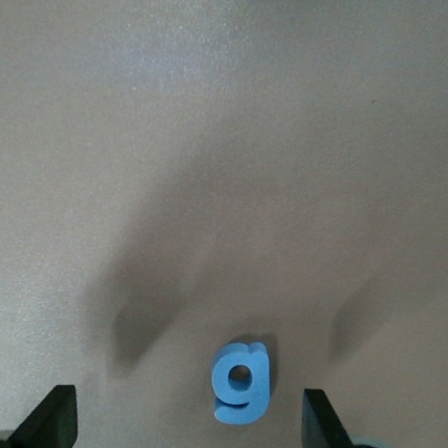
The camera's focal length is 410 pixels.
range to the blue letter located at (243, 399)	165 millimeters.
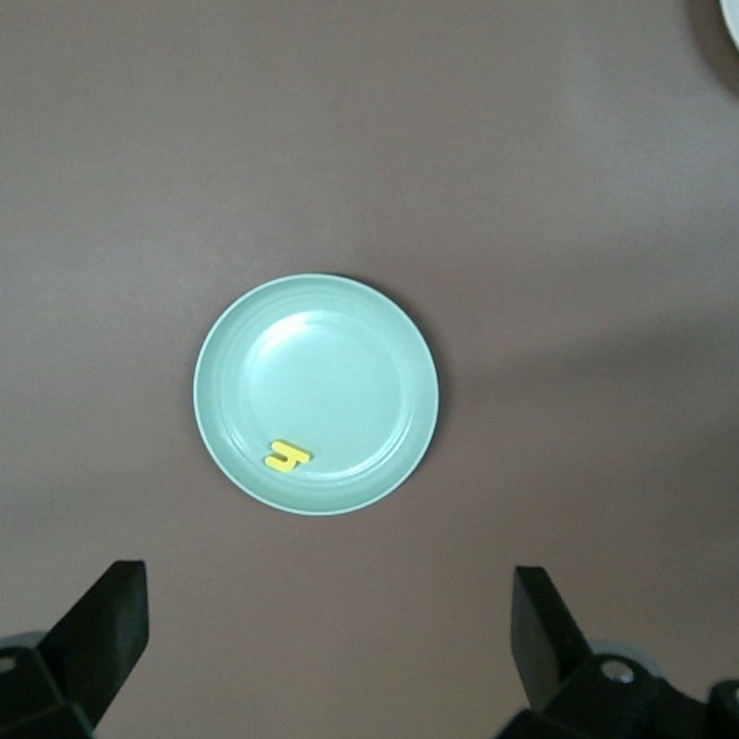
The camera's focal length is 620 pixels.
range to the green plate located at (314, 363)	522 millimeters.
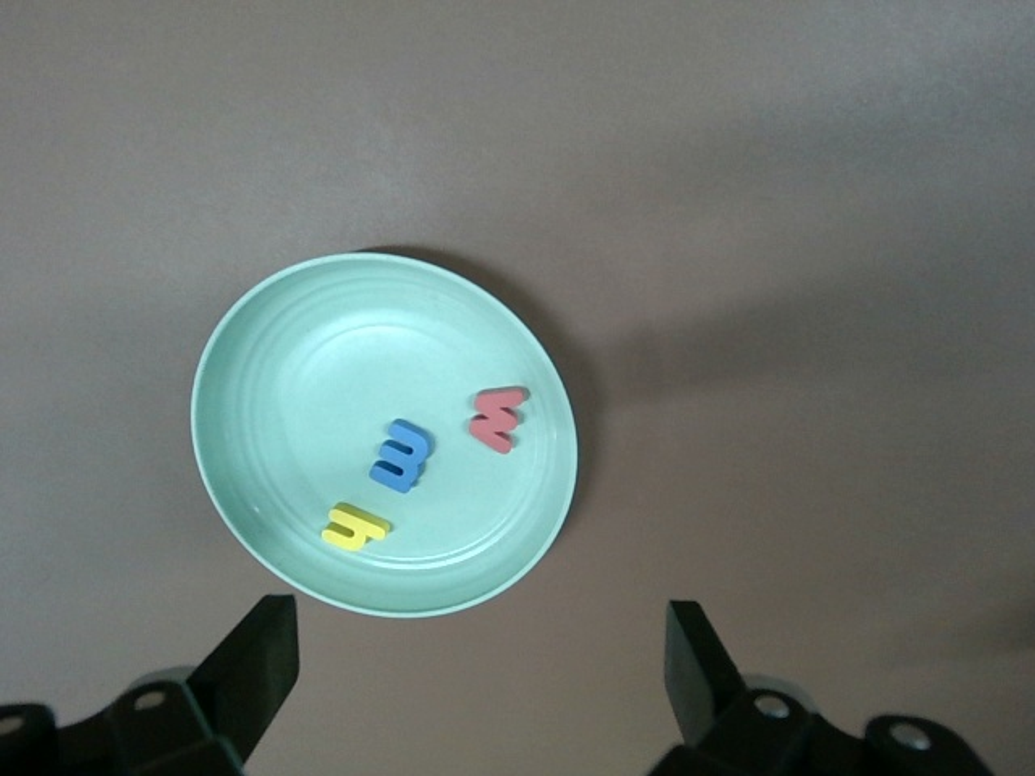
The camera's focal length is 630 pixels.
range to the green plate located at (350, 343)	324 millimeters.
